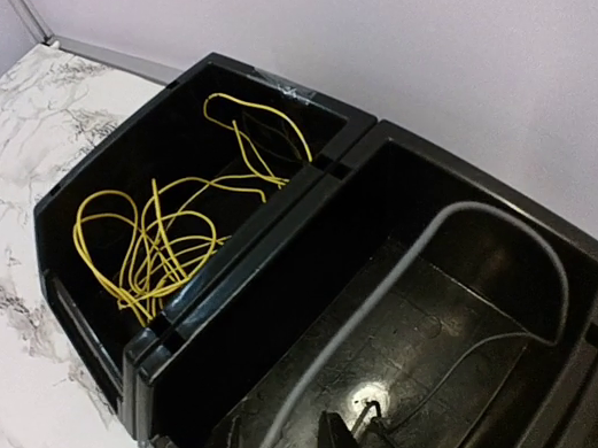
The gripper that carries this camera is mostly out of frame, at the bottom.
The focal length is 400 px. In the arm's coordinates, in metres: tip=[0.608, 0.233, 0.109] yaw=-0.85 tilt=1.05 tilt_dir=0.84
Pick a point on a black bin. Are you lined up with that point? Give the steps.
Black bin: at (168, 143)
Where the gripper would land if lowered vertically: (321, 446)
Error right in the image ≈ -0.073 m
Error up in the image ≈ 0.160 m
Image right, in the arm's axes = (cos(yaw), sin(yaw)) = (cos(-0.85), sin(-0.85)) = (0.660, -0.751)
Image up, in the arm's axes = (-sin(yaw), cos(yaw)) = (0.751, 0.660)
Move = error right * image right + error up * image up = -0.073 * (0.660, -0.751) + 0.160 * (0.751, 0.660) = (0.072, 0.160) m
Goal = tip + move = (0.608, 0.233) + (0.072, 0.160) = (0.680, 0.393) m
Distance to move = sqrt(0.072^2 + 0.160^2) = 0.175 m
Lined up (within 0.02 m)? 0.175 >= 0.02, so no
